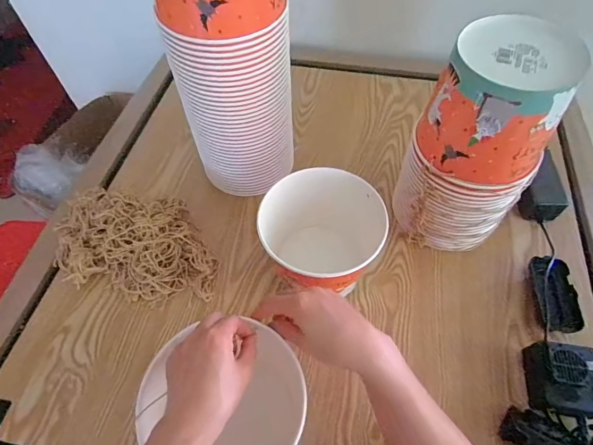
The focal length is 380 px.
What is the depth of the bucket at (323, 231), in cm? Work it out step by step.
Opposite edges: (256, 227), (389, 227)
True span ≈ 17.8 cm
Apparent span = 389 - 256 = 133 px
Distance from the camera = focal length * true span / apparent span = 380 * 17.8 / 133 = 50.9 cm
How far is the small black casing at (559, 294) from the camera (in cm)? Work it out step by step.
Opposite edges: (546, 255), (565, 333)
True span ≈ 11.2 cm
Apparent span = sqrt((565 - 546)^2 + (333 - 255)^2) = 80 px
Distance from the camera = focal length * true span / apparent span = 380 * 11.2 / 80 = 53.2 cm
